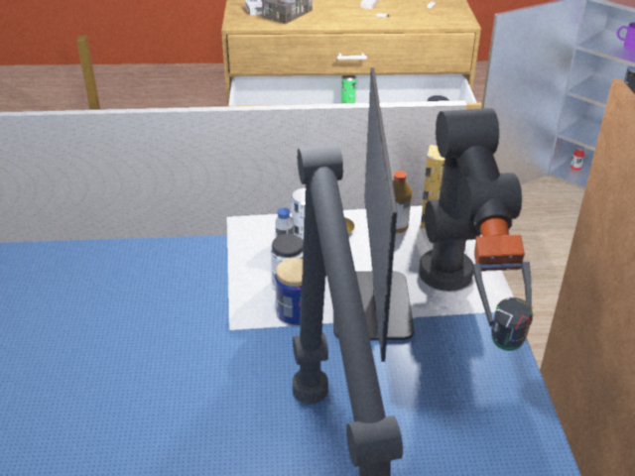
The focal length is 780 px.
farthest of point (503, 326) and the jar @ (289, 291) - The jar @ (289, 291).
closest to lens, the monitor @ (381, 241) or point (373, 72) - The monitor @ (381, 241).
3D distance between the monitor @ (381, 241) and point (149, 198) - 1.03 meters.
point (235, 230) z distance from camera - 1.93 meters.
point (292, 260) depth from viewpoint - 1.64 meters.
